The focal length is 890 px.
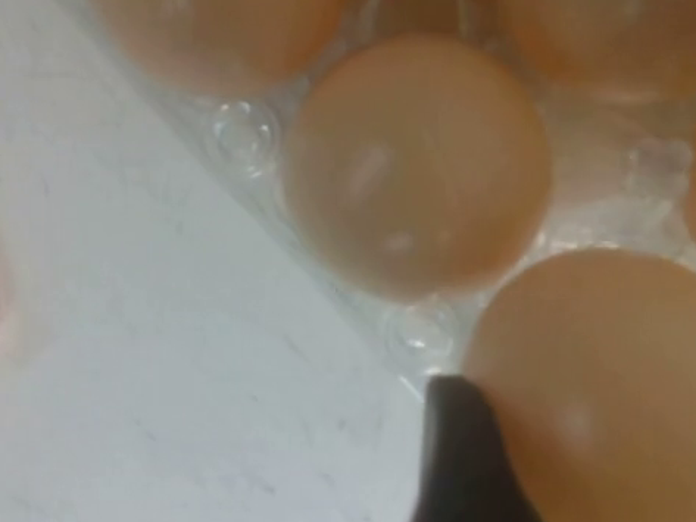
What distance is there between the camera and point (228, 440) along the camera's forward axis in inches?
8.10

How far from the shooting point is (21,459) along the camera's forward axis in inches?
8.33

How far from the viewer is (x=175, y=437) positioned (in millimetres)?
207

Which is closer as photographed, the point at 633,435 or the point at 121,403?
the point at 633,435

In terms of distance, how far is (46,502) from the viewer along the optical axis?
0.697ft

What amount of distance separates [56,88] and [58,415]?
0.251 ft

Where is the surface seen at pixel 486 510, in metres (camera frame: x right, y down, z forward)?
(0.012, 0.022, 0.080)

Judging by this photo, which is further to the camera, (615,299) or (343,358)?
(343,358)

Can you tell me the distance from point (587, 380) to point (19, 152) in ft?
0.462

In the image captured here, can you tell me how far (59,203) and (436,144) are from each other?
10.5cm

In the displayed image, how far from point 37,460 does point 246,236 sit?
7.6 cm

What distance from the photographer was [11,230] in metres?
0.203

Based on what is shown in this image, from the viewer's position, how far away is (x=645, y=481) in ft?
0.362

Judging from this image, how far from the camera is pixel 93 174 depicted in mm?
199

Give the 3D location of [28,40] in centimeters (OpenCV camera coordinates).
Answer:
(-7.1, -4.9, 19.6)

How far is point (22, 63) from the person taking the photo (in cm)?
19.7

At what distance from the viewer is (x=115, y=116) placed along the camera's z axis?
7.75 inches

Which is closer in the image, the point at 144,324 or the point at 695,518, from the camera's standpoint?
the point at 695,518

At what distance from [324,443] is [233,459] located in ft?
0.072

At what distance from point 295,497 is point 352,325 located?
0.044 meters

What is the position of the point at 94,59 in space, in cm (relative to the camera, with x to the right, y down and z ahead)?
(-5.6, -4.5, 19.6)
